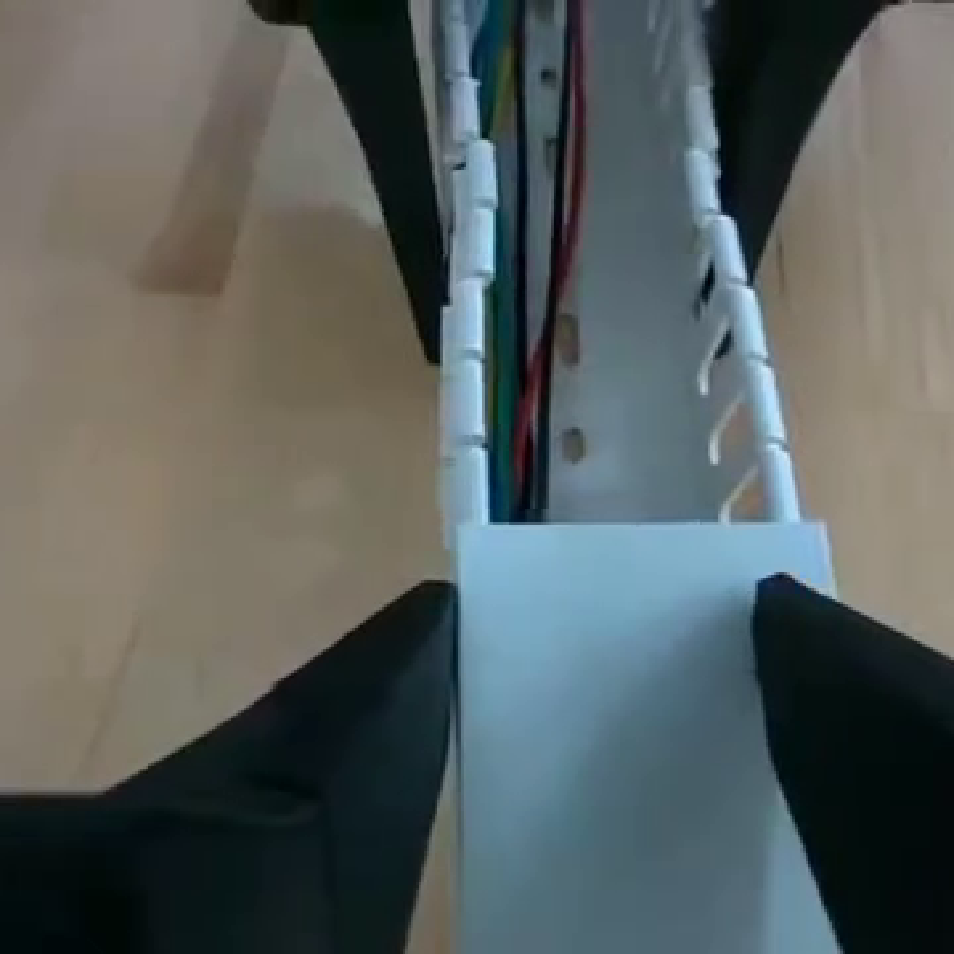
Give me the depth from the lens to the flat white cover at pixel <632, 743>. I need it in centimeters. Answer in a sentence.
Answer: The flat white cover at pixel <632, 743> sits about 10.7 centimeters away.
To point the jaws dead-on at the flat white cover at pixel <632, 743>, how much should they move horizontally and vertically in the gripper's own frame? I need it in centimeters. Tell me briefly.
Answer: Move the gripper 0.0 centimeters left and 1.3 centimeters down.
